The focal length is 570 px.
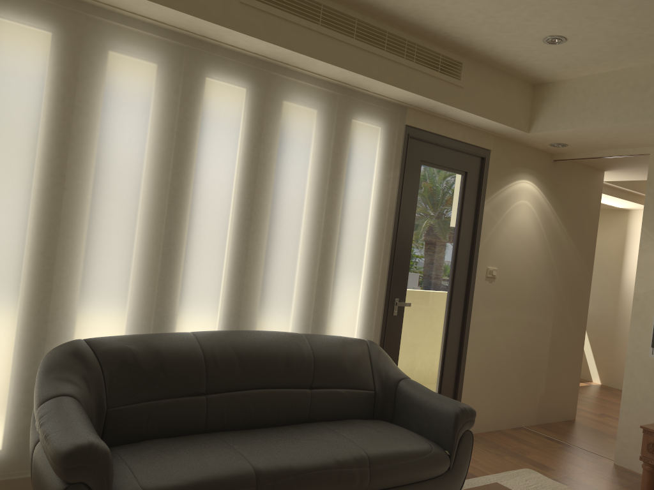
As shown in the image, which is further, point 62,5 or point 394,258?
point 394,258

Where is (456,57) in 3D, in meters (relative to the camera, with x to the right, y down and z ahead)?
(0.94, -1.36, 4.11)

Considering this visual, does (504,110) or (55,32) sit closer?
(55,32)

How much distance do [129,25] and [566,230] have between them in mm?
4379

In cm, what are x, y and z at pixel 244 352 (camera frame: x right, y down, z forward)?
(-46, 60, 318)

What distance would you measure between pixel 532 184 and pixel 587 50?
5.25ft

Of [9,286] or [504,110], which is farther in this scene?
[504,110]

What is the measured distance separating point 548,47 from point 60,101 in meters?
3.08

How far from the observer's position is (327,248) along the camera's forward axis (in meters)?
3.92

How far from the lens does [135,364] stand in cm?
283

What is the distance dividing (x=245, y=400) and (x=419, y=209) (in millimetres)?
2138

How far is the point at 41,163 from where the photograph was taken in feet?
9.41

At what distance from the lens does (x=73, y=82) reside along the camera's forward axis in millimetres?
2928

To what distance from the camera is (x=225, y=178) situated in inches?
136

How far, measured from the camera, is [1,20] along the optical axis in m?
2.73

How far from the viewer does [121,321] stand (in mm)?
3148

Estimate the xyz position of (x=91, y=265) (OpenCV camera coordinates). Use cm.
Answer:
(-127, 11, 304)

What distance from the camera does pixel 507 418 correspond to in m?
5.23

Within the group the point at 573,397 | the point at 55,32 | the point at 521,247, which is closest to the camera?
the point at 55,32

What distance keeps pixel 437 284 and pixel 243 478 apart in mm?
2619

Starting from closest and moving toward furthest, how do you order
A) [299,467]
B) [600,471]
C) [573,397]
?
[299,467], [600,471], [573,397]

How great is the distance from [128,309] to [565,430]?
14.1ft

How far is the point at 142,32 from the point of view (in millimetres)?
3112
